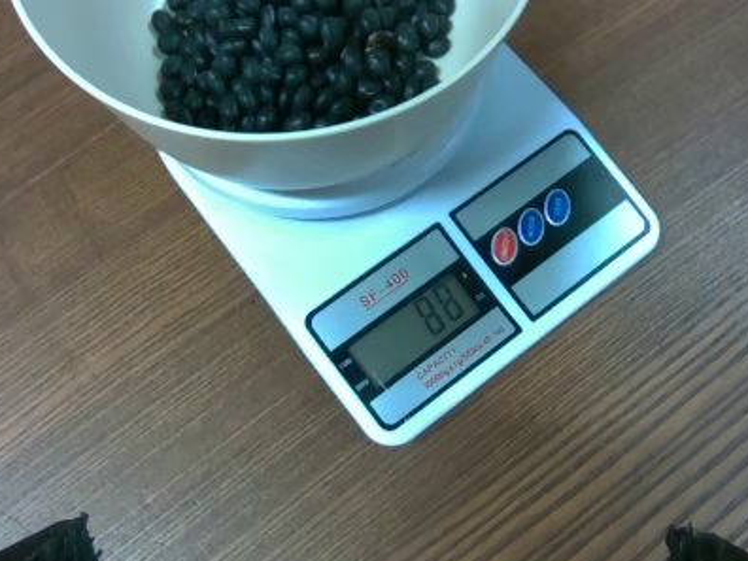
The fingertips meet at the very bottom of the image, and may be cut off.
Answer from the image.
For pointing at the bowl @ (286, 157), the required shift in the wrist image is up.
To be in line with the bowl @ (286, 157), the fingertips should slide 32mm to the left.
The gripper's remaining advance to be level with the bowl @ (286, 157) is 112mm.
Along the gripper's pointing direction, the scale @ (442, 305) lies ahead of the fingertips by 155mm.
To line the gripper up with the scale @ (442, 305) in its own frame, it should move 19mm to the right and 22mm down.
